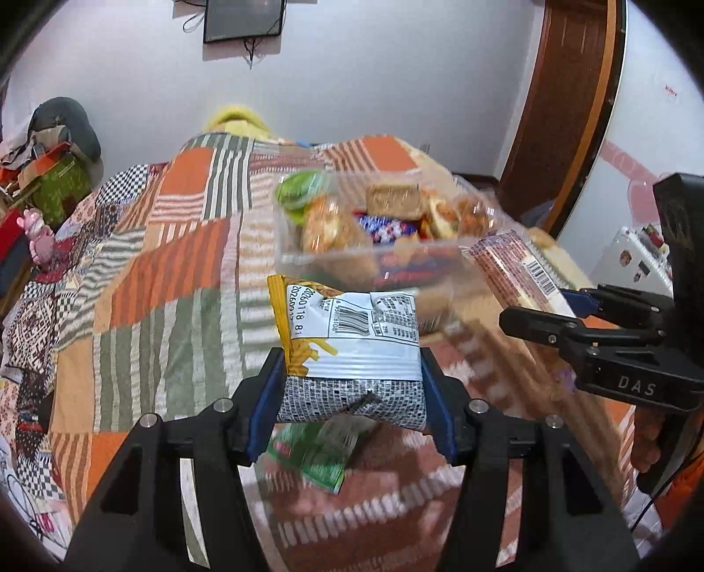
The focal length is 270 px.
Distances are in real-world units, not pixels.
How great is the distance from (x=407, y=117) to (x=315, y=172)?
167.0cm

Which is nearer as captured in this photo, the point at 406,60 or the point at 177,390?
the point at 177,390

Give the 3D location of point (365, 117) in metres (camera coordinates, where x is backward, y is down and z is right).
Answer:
(-1.444, -1.032, 0.082)

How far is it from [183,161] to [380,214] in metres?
0.578

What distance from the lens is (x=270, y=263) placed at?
293mm

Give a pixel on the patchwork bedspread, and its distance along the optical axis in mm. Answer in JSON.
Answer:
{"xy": [153, 308], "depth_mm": 232}

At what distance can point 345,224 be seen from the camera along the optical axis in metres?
0.203

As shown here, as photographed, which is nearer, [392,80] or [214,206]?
[214,206]

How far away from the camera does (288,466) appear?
144 mm

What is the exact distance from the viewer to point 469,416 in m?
0.069

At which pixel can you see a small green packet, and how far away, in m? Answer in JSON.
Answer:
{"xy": [321, 457], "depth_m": 0.140}

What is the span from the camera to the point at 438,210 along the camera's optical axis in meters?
0.298

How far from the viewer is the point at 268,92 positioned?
45.09 inches

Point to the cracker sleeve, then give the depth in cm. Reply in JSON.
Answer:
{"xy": [515, 272], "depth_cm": 14.9}

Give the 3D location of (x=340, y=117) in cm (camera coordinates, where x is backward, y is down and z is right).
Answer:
(-140.0, -100.1, -7.1)

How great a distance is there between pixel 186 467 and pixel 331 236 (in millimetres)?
203

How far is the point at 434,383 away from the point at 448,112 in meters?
2.020

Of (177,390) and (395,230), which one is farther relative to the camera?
(395,230)

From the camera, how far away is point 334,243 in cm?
19.3

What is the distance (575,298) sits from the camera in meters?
0.140
